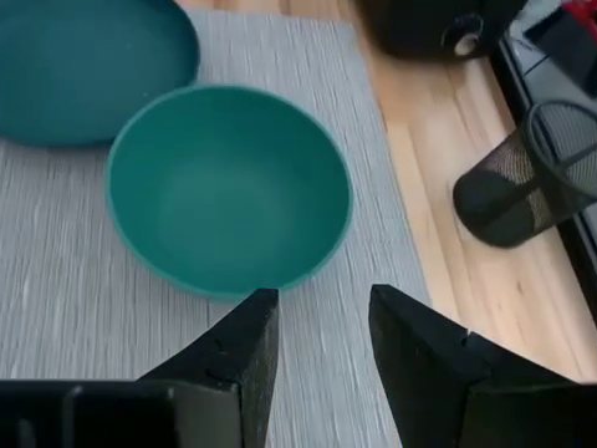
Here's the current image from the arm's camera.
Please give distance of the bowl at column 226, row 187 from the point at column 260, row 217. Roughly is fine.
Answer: A string stretched from the bowl at column 226, row 187 to the point at column 260, row 217 would measure 35 mm.
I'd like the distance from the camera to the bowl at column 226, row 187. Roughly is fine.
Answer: The z-distance from the camera to the bowl at column 226, row 187 is 308 mm.
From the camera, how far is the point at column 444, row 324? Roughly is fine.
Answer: The distance between the lens and the point at column 444, row 324 is 78 mm.
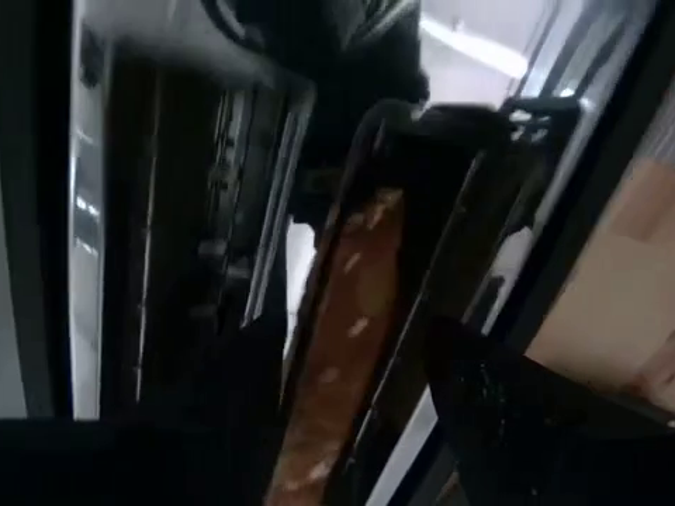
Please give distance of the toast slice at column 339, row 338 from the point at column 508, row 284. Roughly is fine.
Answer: A string stretched from the toast slice at column 339, row 338 to the point at column 508, row 284 would measure 39 mm.
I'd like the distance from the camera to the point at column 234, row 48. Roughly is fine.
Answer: The z-distance from the camera to the point at column 234, row 48 is 75 mm.
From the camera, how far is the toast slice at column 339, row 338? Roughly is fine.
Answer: The distance between the lens and the toast slice at column 339, row 338 is 103 mm.
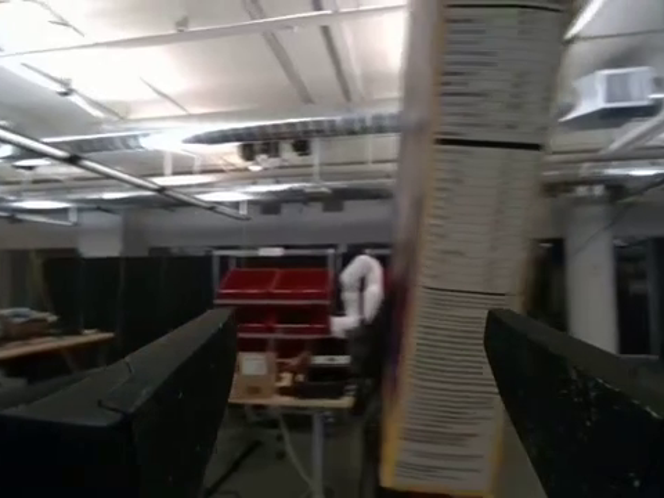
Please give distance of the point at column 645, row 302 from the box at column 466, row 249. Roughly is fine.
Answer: A string stretched from the point at column 645, row 302 to the box at column 466, row 249 would measure 6519 mm.
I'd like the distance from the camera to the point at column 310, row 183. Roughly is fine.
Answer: The z-distance from the camera to the point at column 310, row 183 is 5007 mm.
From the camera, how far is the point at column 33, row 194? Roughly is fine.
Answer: The distance between the lens and the point at column 33, row 194 is 5175 mm.
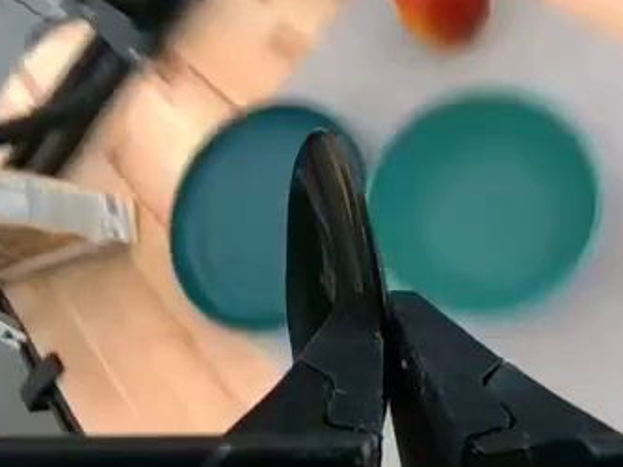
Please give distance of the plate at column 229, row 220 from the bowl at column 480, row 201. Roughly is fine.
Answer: A string stretched from the plate at column 229, row 220 to the bowl at column 480, row 201 would measure 225 mm.
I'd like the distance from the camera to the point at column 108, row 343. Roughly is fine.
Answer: The z-distance from the camera to the point at column 108, row 343 is 597 mm.
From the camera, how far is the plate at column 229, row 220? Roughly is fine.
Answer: The distance between the lens and the plate at column 229, row 220 is 543 mm.
